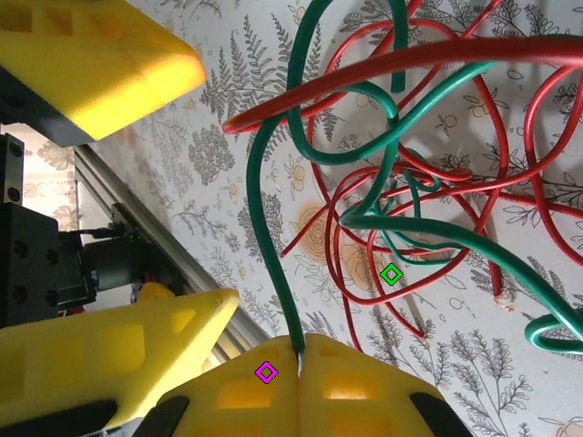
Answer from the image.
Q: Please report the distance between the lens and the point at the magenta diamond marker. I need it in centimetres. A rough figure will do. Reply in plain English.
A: From the viewpoint of this photo, the point at the magenta diamond marker is 7 cm away.
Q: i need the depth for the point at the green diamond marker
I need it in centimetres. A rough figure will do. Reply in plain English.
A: The depth of the point at the green diamond marker is 20 cm.
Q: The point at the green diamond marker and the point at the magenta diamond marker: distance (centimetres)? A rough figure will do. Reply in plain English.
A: The point at the magenta diamond marker lies at a distance from the point at the green diamond marker of about 15 cm.
